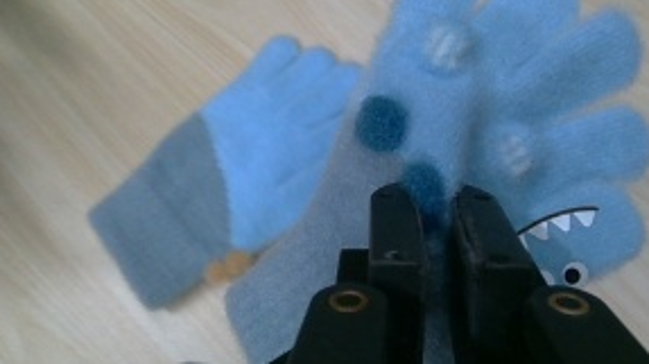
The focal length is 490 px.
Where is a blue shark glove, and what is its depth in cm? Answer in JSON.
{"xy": [218, 191], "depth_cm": 21.3}
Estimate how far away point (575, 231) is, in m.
0.103
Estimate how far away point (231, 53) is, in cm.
24.5
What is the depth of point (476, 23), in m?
0.094
